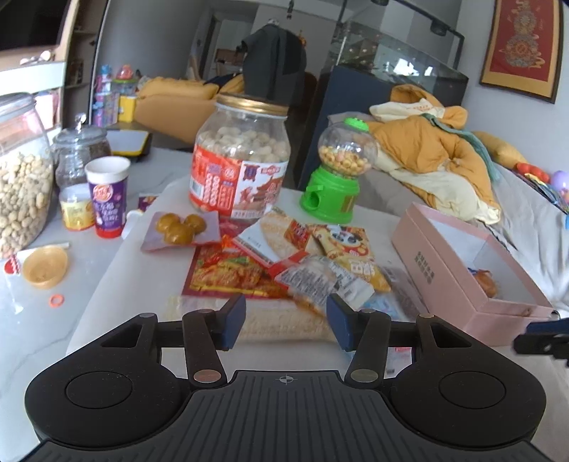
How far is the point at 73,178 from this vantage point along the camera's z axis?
34.4 centimetres

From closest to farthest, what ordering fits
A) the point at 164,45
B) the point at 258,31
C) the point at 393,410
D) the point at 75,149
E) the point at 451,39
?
the point at 393,410, the point at 75,149, the point at 258,31, the point at 451,39, the point at 164,45

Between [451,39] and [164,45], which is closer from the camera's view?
[451,39]

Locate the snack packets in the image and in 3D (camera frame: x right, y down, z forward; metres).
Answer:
[302, 256], at (0.015, 0.019, 0.234)

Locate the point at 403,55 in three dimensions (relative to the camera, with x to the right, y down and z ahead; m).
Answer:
(0.803, -1.217, 1.374)

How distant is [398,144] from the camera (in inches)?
39.43

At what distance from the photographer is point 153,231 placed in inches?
9.77

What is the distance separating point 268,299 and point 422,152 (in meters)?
1.010

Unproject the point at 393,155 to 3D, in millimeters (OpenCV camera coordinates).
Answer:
(456, -335, 1028)

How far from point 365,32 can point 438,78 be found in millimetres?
721

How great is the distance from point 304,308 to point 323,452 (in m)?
0.158

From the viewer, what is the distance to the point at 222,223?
29.2 centimetres

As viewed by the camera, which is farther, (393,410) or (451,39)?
(451,39)

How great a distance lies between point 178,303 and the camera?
19.1cm

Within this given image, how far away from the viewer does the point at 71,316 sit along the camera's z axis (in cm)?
25.0

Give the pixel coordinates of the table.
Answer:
(46, 331)

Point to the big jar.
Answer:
(242, 156)

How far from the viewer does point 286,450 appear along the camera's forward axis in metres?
0.038

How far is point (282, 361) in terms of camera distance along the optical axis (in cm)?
17.4

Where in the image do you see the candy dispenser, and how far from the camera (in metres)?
(338, 174), 0.361 metres

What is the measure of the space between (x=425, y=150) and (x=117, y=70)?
3.211 metres
